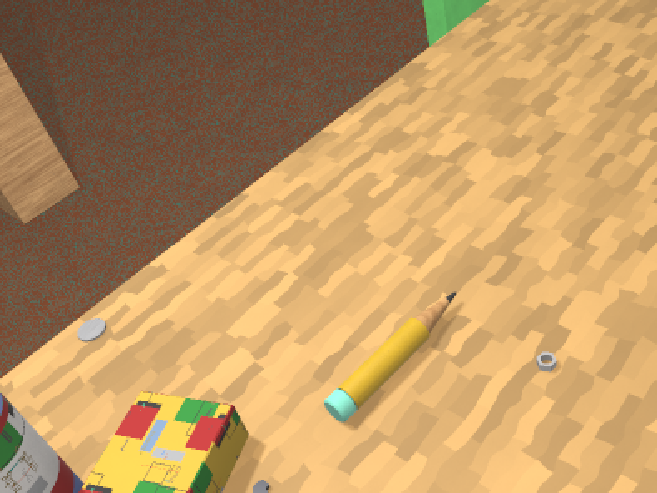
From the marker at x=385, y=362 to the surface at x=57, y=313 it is 1405 millimetres.
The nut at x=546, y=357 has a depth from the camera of 395 millimetres.
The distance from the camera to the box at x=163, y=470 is 368 millimetres.
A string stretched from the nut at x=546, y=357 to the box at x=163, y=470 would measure 212 millimetres.
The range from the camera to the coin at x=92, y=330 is 499 millimetres.
